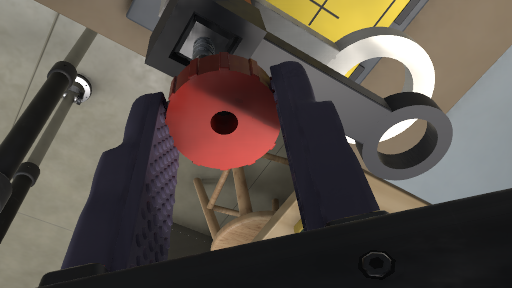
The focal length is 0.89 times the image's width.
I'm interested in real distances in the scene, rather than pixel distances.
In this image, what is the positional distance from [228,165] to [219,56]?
36 mm

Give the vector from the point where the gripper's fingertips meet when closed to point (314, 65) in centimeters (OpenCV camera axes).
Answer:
(3.6, -2.1, 4.7)

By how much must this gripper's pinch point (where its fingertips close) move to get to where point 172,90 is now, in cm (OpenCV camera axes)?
(-1.4, -0.3, -1.5)

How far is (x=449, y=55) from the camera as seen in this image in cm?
47.0

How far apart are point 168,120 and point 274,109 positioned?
33 millimetres

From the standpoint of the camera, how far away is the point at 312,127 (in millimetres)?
110

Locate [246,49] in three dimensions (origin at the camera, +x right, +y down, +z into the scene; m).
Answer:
(-0.004, -0.036, 0.175)

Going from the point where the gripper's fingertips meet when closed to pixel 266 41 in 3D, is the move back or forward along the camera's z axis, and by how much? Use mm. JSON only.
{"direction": "forward", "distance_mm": 36}

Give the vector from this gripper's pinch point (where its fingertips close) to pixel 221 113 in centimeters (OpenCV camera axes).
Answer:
(-0.1, 0.3, 0.4)

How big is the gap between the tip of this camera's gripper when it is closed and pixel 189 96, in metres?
0.018

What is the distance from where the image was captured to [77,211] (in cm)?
167.2

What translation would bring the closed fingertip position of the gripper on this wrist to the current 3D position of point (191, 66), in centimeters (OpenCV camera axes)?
(-0.9, -1.0, -1.3)

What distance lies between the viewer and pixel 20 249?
1.756m

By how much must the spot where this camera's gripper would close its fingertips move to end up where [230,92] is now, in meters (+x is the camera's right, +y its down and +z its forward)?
(0.003, -0.002, -0.015)

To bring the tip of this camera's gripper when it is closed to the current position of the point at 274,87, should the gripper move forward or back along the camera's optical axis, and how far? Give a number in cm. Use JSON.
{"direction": "back", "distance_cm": 1.9}

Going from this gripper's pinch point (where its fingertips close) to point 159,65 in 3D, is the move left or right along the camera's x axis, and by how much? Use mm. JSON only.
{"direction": "left", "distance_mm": 26}

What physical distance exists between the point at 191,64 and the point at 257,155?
0.036 metres

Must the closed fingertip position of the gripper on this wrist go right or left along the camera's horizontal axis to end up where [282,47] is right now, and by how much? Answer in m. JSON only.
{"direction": "right", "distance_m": 0.022}

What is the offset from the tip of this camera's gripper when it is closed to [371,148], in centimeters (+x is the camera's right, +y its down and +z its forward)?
(6.8, 1.6, 7.5)

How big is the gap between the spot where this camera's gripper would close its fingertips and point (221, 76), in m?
0.019
